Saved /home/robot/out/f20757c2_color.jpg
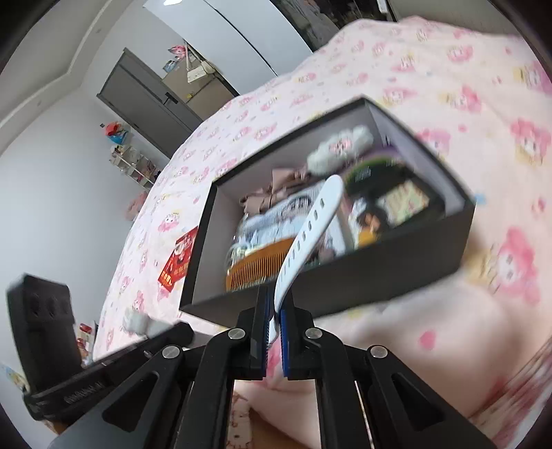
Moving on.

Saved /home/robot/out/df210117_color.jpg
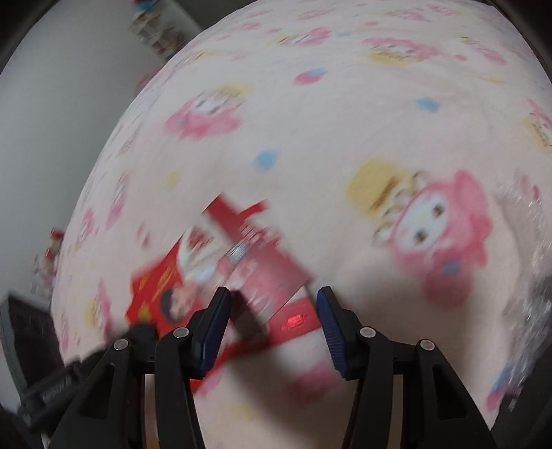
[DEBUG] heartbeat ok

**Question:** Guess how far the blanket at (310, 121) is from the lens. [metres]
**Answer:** ~0.15 meters

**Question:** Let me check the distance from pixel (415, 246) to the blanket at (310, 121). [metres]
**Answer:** ~0.12 meters

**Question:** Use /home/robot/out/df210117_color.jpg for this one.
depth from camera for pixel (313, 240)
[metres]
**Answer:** ~0.12 meters

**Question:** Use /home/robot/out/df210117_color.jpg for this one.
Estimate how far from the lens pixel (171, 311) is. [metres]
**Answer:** ~0.14 meters

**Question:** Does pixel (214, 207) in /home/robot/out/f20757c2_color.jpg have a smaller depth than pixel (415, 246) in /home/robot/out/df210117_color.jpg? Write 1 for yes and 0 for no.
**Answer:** 0

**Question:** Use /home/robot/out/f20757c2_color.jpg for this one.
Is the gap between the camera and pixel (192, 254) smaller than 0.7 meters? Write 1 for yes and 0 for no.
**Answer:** 1

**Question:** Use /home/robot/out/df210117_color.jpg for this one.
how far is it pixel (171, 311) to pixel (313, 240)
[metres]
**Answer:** ~0.12 meters

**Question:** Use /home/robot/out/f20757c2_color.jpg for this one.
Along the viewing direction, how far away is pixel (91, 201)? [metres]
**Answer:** ~1.66 meters

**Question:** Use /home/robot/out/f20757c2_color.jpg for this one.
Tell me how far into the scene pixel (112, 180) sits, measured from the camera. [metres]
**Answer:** ~1.93 meters

